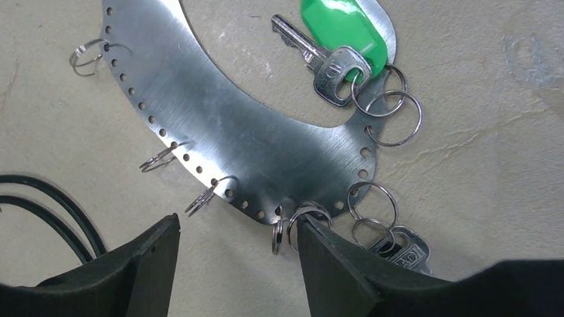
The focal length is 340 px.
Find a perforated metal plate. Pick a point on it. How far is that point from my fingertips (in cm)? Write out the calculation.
Where the fingertips would meet: pixel (238, 213), depth ≈ 14.8 cm
Perforated metal plate: pixel (285, 158), depth ≈ 16.2 cm
Forward = object depth − fingertip depth = 16.2 − 14.8 = 1.4 cm
Right of the fingertips ≈ 2.2 cm
Down from the fingertips ≈ -2.4 cm
Total distance = √(forward² + right² + down²) = √(1.4² + 2.2² + (-2.4)²) = 3.5 cm
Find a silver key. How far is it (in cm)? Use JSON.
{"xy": [331, 64], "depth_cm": 14.9}
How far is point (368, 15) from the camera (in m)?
0.142
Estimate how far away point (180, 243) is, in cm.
18.6
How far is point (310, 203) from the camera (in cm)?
16.0
